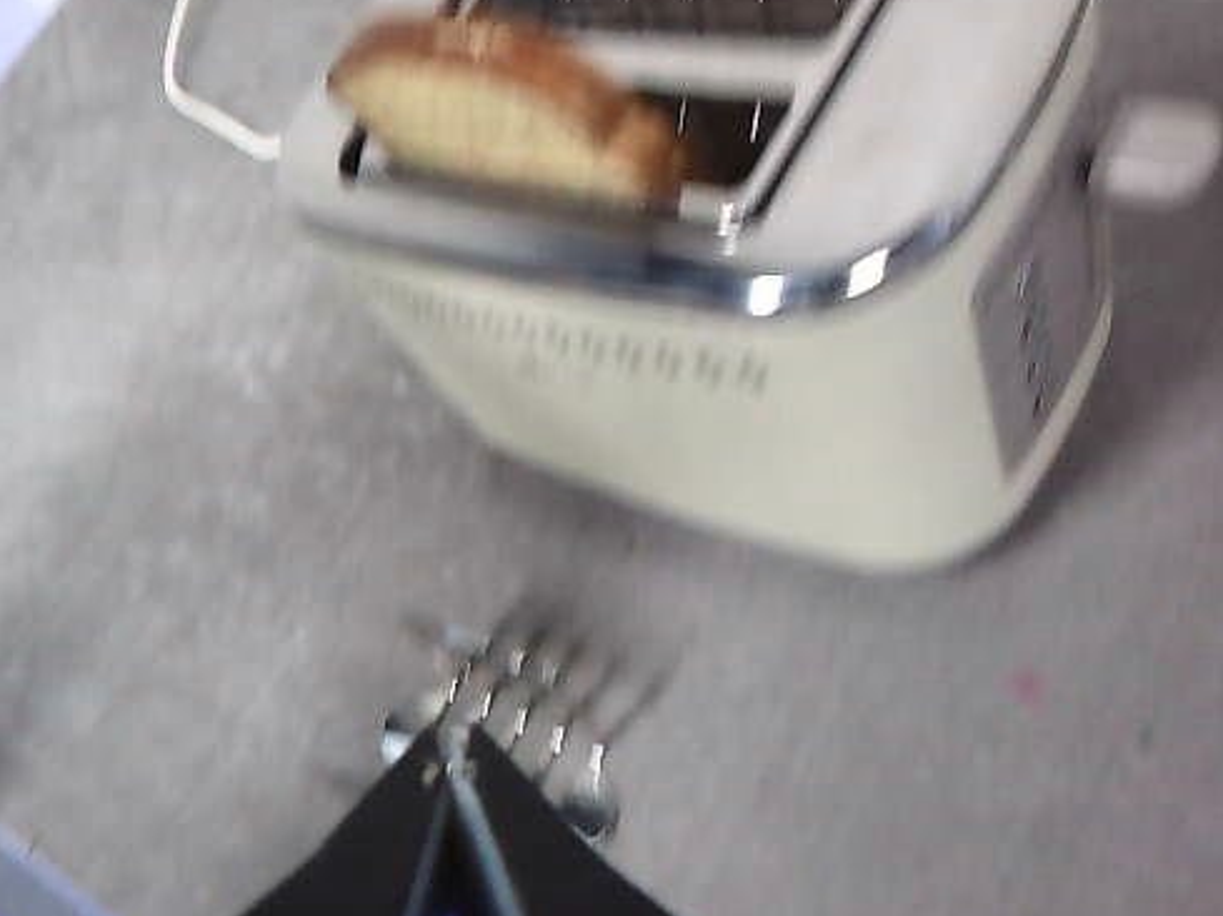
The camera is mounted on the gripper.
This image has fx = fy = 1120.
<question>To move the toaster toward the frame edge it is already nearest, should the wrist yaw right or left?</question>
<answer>left</answer>
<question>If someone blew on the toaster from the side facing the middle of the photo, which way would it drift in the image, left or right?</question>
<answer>right</answer>
